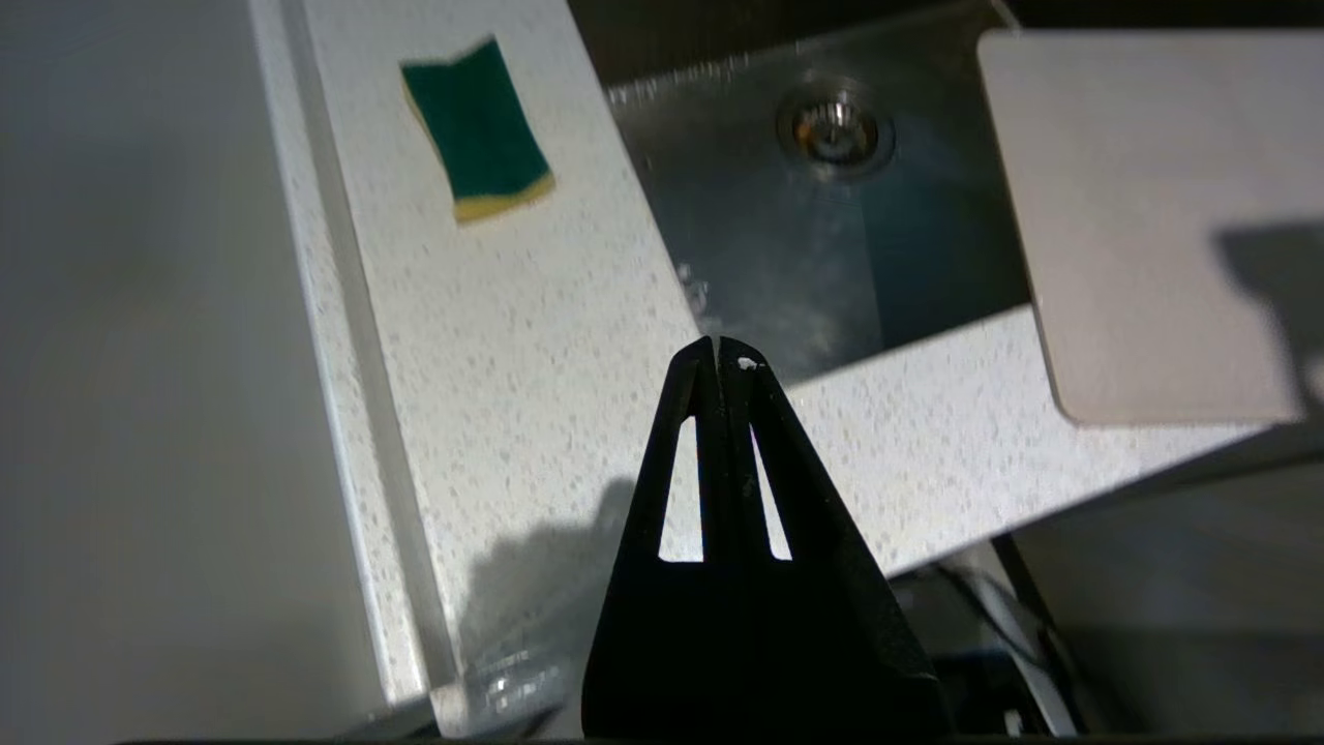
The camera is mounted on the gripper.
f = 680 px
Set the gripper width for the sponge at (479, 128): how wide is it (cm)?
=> 5.1 cm
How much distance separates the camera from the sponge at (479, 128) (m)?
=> 0.359 m
